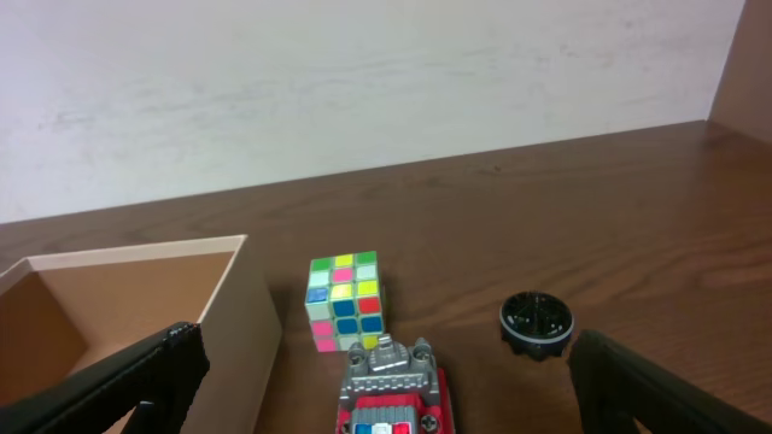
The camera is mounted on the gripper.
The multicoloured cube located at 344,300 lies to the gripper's left.
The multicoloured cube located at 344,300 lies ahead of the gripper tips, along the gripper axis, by 15.8 cm.
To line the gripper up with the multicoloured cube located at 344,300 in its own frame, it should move 2.8 cm to the left and 10.1 cm down.
